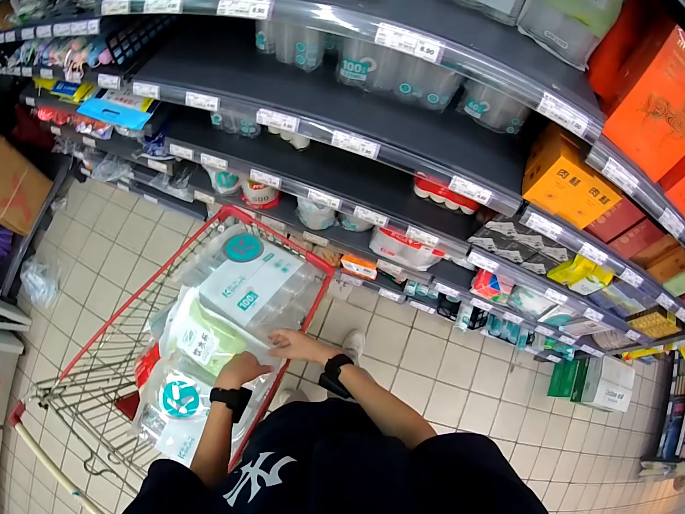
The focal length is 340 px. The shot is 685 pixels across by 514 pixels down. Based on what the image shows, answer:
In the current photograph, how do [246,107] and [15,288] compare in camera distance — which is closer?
[246,107]

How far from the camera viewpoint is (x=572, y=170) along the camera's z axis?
0.506m

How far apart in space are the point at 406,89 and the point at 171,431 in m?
0.927

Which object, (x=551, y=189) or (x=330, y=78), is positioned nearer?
(x=551, y=189)

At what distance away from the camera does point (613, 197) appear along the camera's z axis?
0.505m

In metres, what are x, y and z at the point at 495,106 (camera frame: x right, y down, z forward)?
(0.352, -0.333, 0.642)

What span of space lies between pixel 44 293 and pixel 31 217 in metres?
0.468

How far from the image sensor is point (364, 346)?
1.520 meters

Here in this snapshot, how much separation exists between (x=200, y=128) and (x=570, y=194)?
1.067 metres

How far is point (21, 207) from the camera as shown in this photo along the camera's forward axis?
113.3 cm

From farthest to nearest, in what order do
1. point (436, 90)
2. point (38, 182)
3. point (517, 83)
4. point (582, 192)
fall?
point (38, 182) → point (436, 90) → point (582, 192) → point (517, 83)

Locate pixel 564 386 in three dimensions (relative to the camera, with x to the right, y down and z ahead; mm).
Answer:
(1242, 712, 1449)

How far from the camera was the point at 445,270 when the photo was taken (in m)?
1.161

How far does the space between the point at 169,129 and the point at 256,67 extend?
0.494 metres

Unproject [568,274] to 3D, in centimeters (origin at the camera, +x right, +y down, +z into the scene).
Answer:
(67.4, 5.4, 82.5)

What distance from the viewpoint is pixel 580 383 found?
1.360 meters

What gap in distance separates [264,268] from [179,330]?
25.7cm

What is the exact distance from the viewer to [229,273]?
2.544 ft

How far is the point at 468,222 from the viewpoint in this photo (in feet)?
3.005

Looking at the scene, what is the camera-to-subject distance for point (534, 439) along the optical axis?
1483 millimetres

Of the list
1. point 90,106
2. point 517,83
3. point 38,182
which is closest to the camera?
point 517,83

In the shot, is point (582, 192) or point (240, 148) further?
point (240, 148)

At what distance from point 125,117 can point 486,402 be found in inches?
78.88
